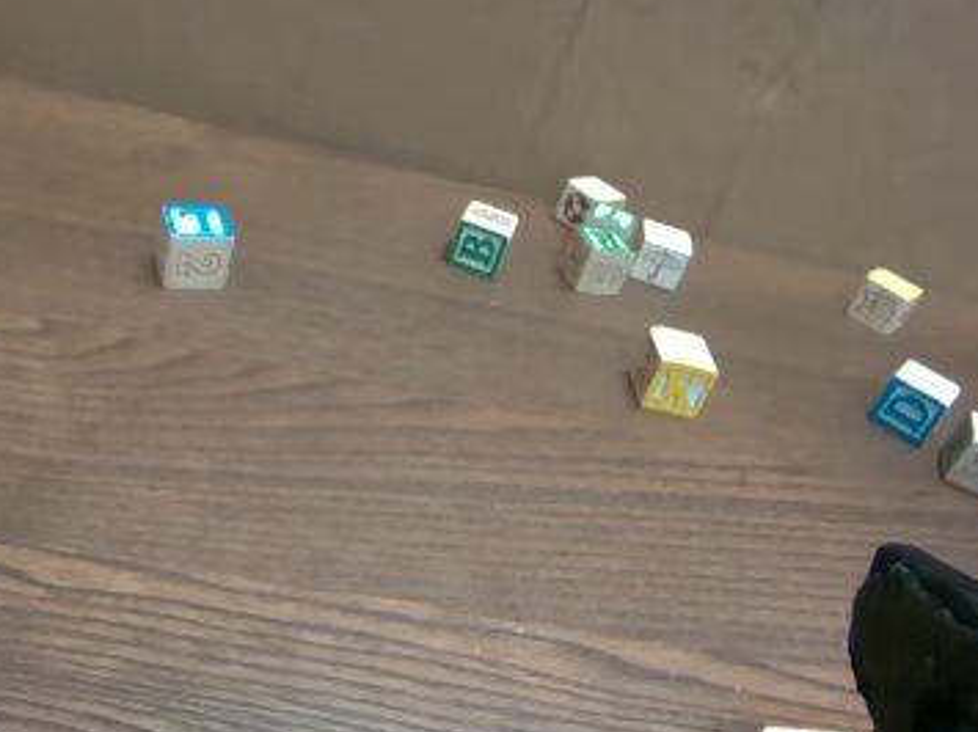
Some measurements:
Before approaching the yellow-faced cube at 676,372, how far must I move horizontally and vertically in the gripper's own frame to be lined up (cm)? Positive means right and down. (14.1, 16.0)
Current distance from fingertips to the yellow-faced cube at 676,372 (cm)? 36.6
